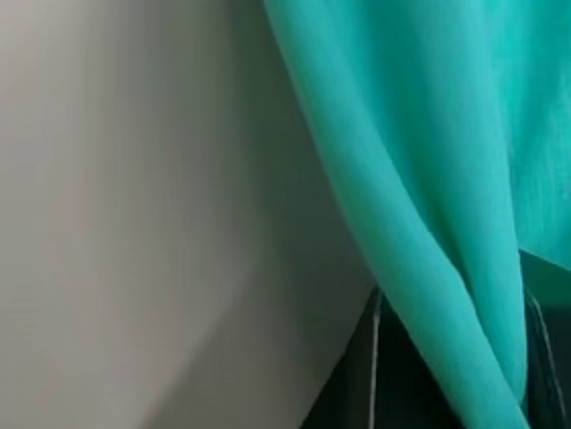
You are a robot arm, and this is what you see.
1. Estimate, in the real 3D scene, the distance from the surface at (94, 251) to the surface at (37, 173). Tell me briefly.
Measured point to point, the surface at (94, 251) and the surface at (37, 173) are 0.4 inches apart.
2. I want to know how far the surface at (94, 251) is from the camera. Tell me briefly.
Looking through the camera, the surface at (94, 251) is about 3.3 inches away.
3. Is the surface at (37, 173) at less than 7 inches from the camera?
Yes
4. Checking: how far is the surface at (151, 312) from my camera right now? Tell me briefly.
In this image, the depth of the surface at (151, 312) is roughly 3.3 inches.
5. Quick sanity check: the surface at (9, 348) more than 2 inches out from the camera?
Yes
